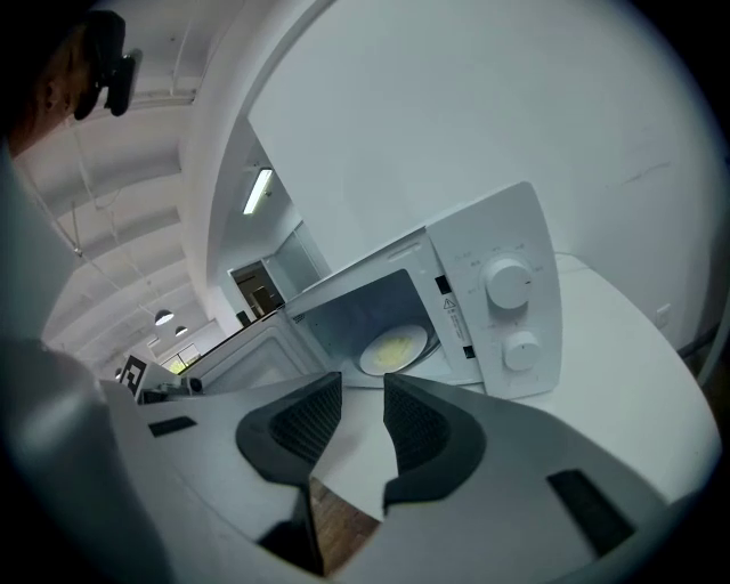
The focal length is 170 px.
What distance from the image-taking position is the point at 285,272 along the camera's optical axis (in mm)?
4601

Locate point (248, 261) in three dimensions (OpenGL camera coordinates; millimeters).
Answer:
(-2899, 737, -3847)

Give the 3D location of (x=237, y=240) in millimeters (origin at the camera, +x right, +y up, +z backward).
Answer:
(-2863, 1164, -3350)

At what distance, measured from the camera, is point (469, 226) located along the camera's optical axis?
0.122 m

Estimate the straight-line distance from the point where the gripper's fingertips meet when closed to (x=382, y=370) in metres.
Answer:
0.236

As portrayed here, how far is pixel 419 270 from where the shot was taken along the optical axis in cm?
19.2

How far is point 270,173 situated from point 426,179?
302.7cm

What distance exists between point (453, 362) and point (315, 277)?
415.6cm

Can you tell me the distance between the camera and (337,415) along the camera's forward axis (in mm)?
94

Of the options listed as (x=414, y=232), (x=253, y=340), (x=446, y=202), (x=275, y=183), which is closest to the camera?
(x=414, y=232)

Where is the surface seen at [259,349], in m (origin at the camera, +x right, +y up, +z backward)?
(-0.211, -0.120, -0.311)

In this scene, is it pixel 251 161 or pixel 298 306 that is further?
pixel 251 161

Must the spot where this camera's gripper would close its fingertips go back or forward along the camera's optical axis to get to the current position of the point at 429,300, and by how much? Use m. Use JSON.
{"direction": "forward", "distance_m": 0.096}

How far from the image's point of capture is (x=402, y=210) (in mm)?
533

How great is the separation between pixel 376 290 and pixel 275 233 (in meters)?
4.285

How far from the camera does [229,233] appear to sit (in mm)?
3001

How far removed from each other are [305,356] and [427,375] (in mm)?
267

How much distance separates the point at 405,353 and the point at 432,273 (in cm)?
19.6

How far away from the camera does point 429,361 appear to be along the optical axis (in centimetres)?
28.8

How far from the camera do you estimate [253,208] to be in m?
2.916

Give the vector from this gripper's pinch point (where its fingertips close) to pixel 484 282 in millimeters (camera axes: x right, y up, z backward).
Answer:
(114, 61, -27)

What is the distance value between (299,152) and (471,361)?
36.26 inches

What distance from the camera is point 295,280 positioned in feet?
14.933

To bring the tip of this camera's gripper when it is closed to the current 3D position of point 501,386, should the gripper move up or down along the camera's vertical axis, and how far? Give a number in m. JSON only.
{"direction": "down", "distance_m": 0.066}

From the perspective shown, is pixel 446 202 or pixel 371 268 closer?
pixel 371 268

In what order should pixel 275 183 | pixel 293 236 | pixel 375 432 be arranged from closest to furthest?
pixel 375 432, pixel 275 183, pixel 293 236

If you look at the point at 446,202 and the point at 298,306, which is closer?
the point at 298,306
